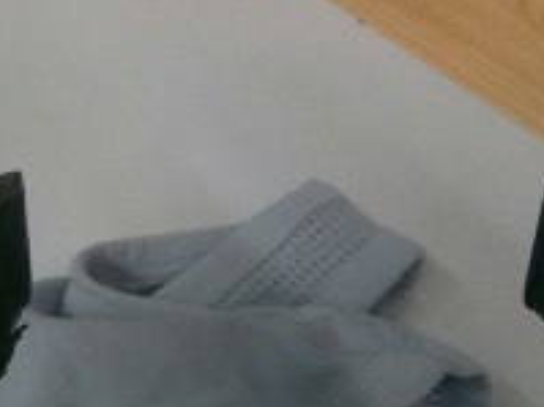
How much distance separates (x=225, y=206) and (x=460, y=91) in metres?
0.110

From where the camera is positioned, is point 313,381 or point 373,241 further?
point 373,241

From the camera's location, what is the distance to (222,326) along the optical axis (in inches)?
7.17

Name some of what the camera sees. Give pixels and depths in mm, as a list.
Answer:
- strip [512, 20]: 298 mm

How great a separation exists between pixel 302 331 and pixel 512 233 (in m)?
0.088

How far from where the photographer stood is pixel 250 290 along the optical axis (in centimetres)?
19.2

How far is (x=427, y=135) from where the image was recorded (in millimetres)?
241

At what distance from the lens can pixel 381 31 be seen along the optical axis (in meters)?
0.300

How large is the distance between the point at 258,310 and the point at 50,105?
5.60 inches

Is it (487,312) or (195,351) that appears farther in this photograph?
(487,312)

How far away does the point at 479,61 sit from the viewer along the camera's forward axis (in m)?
0.287

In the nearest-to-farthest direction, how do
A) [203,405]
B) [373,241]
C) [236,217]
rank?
[203,405] → [373,241] → [236,217]

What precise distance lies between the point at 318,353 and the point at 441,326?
0.159 feet

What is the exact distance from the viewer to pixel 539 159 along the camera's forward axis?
0.233 metres

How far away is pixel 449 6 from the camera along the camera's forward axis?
306 millimetres

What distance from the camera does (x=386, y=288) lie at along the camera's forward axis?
0.627 feet

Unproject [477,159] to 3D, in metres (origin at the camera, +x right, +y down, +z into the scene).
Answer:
(0.078, -0.017, 0.234)

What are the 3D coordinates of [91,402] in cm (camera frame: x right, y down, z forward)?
(-5.2, 5.8, 17.1)
